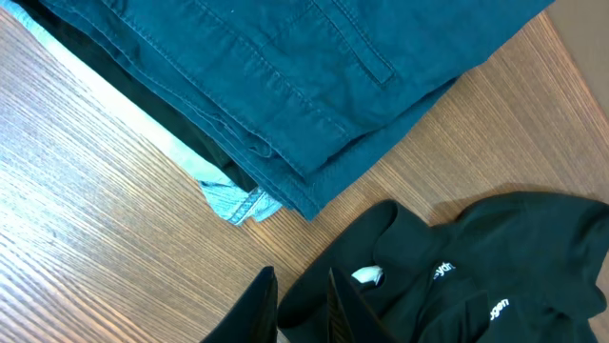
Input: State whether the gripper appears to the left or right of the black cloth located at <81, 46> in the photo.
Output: right
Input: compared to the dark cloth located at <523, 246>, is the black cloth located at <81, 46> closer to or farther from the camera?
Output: closer
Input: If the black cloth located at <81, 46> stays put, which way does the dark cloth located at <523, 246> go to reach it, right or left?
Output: left
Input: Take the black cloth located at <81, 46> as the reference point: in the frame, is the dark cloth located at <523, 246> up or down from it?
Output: down
